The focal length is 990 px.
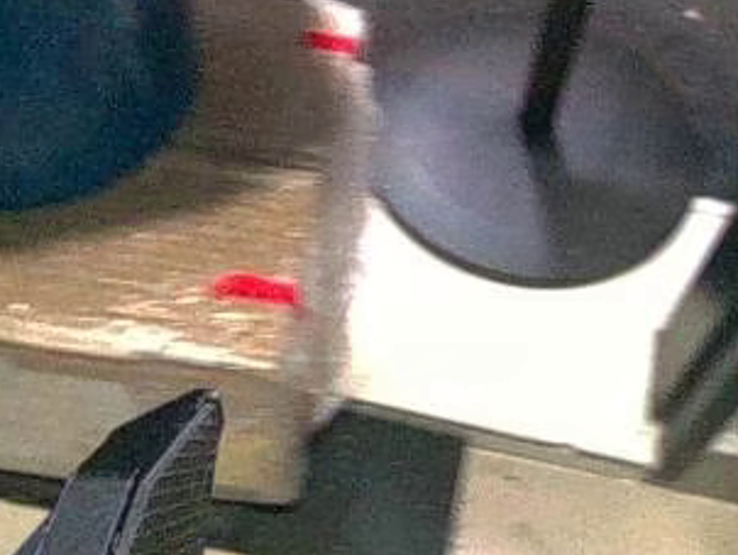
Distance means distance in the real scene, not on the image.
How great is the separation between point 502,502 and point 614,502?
0.088 m

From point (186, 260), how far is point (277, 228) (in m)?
0.057

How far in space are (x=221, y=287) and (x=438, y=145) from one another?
34.9 cm

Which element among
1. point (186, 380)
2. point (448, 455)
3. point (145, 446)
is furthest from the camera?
point (448, 455)

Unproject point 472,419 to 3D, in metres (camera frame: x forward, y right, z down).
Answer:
(0.760, 0.081, 0.111)

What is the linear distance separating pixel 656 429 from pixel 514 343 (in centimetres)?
13.1

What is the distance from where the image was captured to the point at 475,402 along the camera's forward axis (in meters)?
0.771

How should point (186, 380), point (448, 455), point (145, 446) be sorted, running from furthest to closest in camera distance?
point (448, 455) > point (186, 380) > point (145, 446)

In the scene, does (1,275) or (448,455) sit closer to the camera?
(1,275)

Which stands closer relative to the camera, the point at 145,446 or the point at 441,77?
the point at 145,446

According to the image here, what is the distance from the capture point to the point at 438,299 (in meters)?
0.799

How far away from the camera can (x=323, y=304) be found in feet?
2.118

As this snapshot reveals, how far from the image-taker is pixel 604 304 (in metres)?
0.809

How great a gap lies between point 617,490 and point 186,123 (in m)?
0.421

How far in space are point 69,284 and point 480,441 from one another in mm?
353

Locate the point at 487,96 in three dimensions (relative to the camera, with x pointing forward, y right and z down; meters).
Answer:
(0.879, 0.107, -0.162)

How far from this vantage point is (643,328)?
80.3cm

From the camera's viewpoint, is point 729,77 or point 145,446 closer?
point 145,446

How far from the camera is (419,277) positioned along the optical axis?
2.645 feet

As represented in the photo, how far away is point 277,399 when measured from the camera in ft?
1.829

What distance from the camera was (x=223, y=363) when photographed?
1.734 ft

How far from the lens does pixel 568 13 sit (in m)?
0.806

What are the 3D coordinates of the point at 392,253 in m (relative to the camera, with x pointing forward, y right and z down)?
(0.813, 0.020, -0.020)
